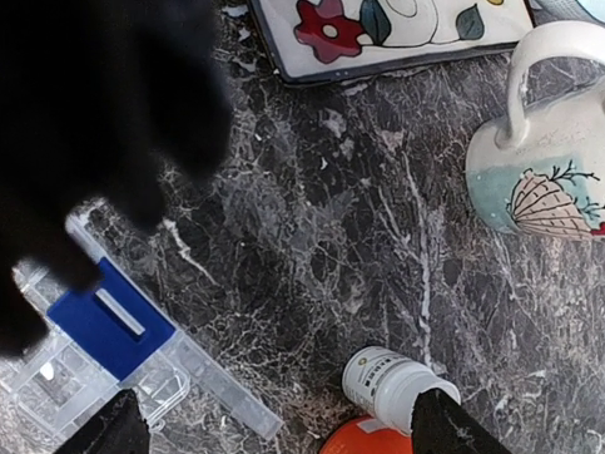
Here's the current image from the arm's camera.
Suppose the picture is rotated 180 degrees. Which side of the gripper would the small white bottle @ (383, 381) then be on, right or left?
left

As the wrist camera sees it, which direction, left or right, brings the gripper toward contact with the small white bottle @ (383, 381)?
right

